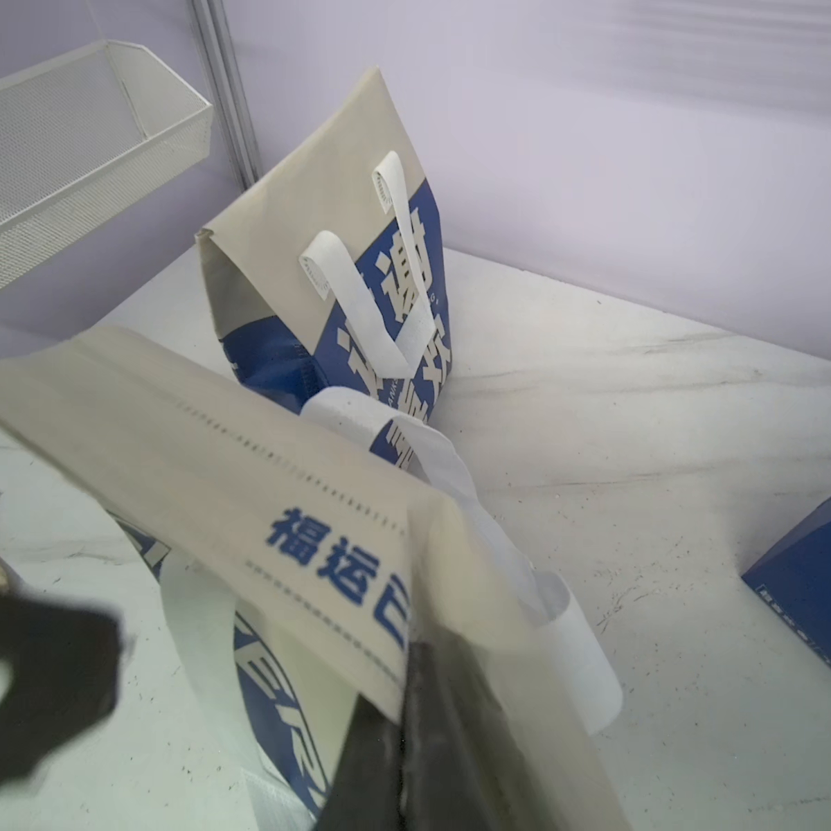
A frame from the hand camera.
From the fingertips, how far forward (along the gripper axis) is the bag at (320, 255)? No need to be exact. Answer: 21cm along the approach axis.
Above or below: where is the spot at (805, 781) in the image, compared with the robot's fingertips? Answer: In the image, the spot at (805, 781) is below the robot's fingertips.
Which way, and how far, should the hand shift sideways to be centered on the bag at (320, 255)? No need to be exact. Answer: 5cm left to line up with the bag at (320, 255).
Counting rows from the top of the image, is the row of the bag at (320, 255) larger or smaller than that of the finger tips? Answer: The row number is smaller for the bag at (320, 255).
